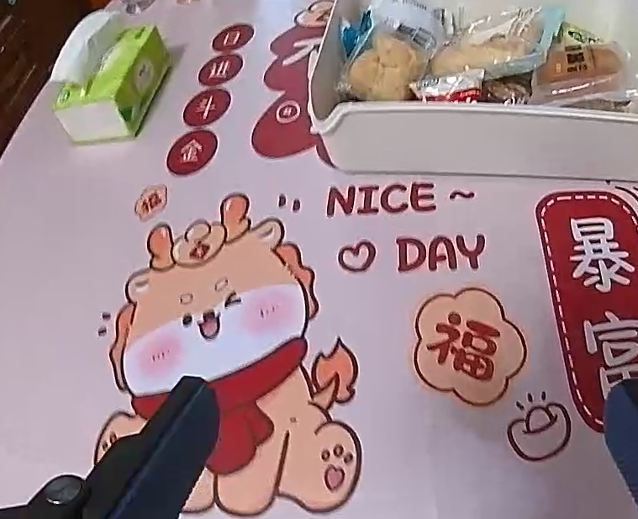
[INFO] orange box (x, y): orange box not found
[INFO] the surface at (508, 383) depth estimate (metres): 0.332
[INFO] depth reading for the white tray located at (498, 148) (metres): 0.389
